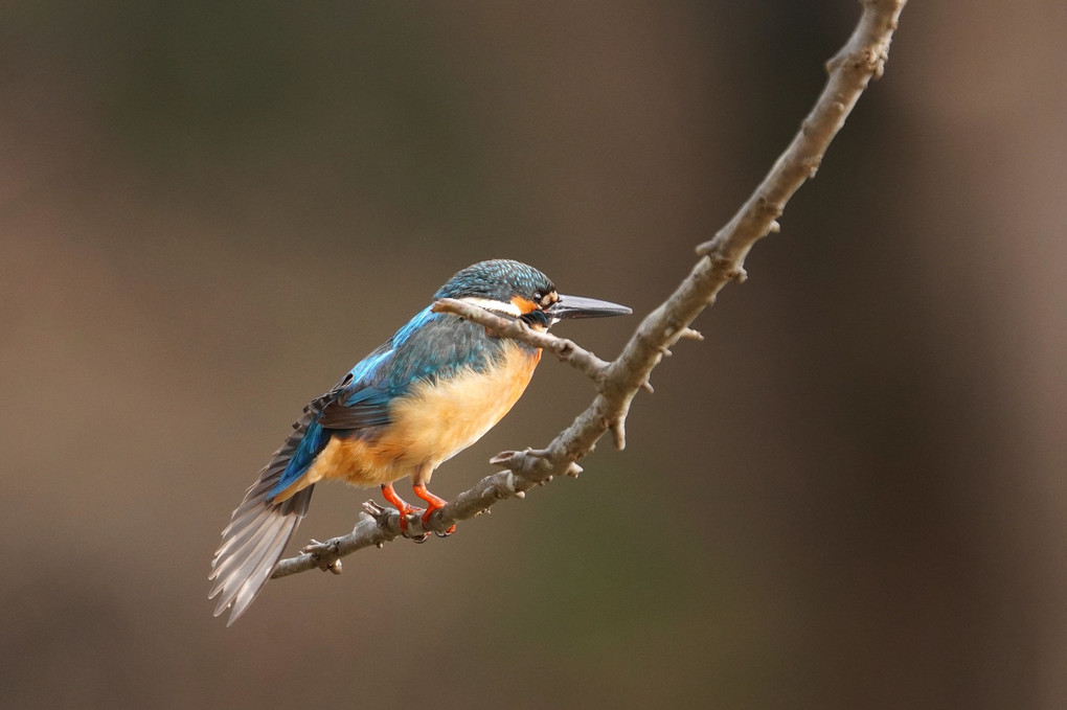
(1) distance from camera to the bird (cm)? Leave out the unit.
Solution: 52.8
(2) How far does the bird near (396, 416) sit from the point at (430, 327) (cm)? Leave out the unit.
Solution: 3.8
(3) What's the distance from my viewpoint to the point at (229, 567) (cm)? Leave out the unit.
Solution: 51.7
